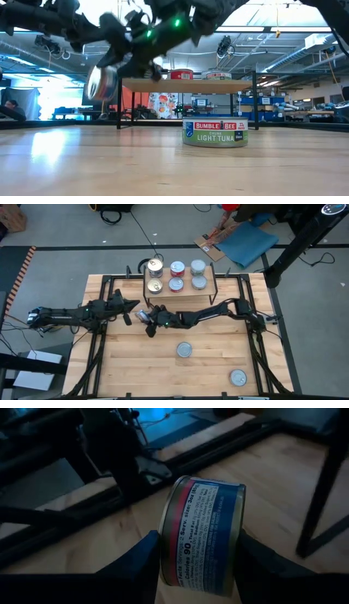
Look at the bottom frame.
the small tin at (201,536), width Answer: 4.2 centimetres
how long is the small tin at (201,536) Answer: 6.8 centimetres
